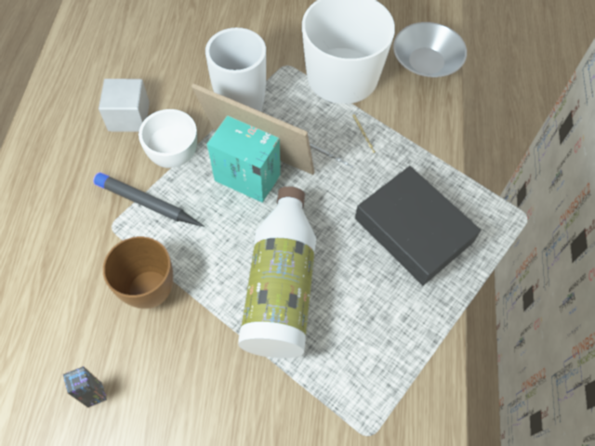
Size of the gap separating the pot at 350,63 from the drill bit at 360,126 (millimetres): 19
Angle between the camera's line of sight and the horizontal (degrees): 62
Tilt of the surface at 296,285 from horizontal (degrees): 34
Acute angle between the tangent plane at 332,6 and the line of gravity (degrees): 5
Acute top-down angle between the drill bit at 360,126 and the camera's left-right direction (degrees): 68
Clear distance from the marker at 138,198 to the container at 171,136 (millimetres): 39
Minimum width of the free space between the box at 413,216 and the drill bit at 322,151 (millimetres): 51
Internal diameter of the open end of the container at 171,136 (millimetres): 60
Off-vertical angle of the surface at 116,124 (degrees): 0
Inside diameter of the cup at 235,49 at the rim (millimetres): 59
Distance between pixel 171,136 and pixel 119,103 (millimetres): 69
